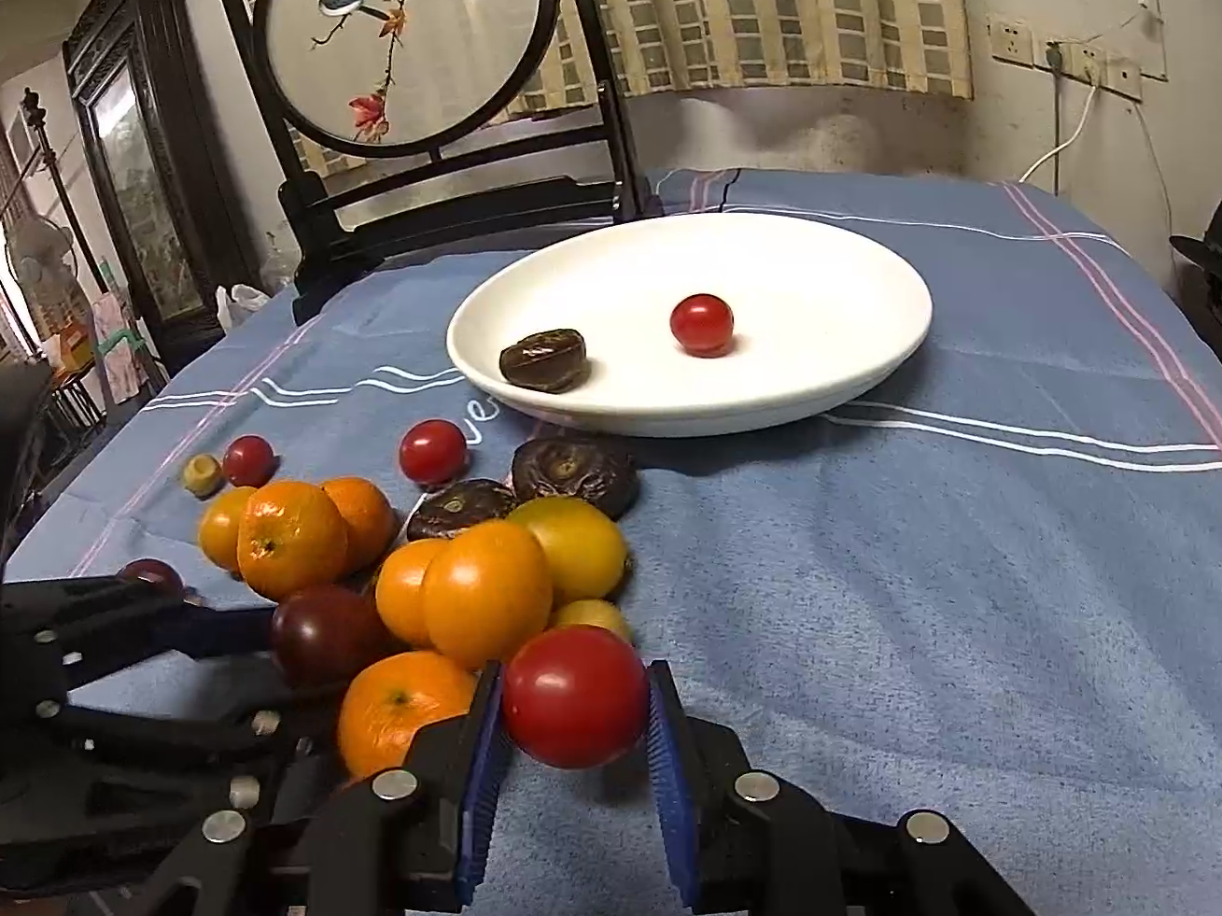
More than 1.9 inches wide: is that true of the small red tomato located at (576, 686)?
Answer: No.
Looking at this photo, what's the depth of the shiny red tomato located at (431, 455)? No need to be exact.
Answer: Approximately 9 inches.
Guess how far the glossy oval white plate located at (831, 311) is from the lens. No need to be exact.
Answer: Approximately 11 inches.
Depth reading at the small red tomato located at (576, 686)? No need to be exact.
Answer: Approximately 4 inches.
